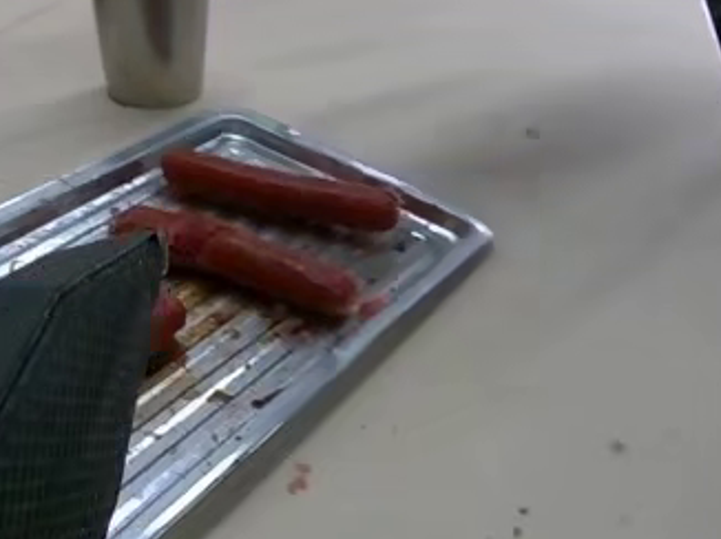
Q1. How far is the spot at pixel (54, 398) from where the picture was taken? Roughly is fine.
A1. 7 centimetres or so.

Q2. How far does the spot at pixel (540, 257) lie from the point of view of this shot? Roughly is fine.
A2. Around 36 centimetres.

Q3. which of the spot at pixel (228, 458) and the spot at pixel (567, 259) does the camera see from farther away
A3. The spot at pixel (567, 259) is more distant.

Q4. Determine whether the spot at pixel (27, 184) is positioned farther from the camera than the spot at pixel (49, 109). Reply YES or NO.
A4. NO

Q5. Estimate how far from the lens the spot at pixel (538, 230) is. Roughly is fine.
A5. It's 37 centimetres away.

